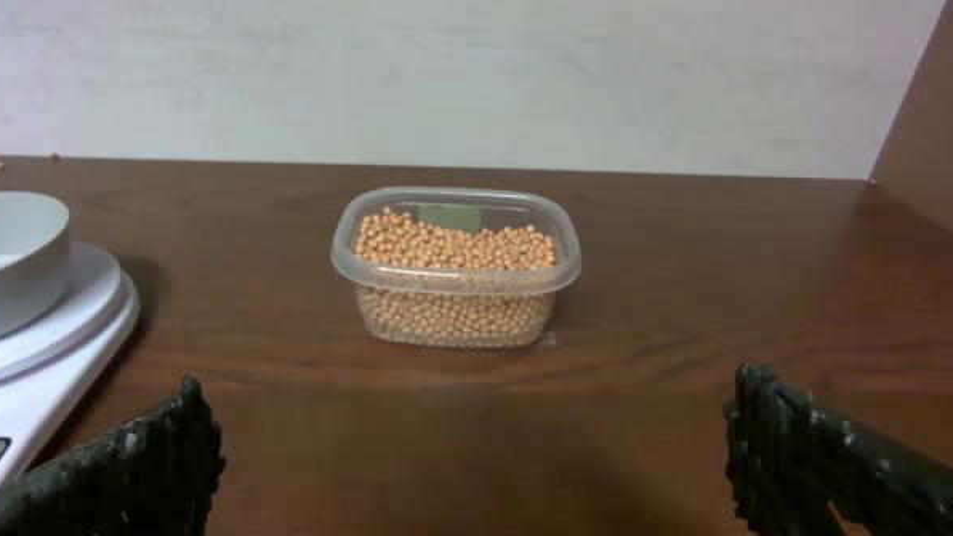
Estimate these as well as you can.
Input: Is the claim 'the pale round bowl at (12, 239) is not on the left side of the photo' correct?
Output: no
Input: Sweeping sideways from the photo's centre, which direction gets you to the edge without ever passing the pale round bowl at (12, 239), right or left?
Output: right
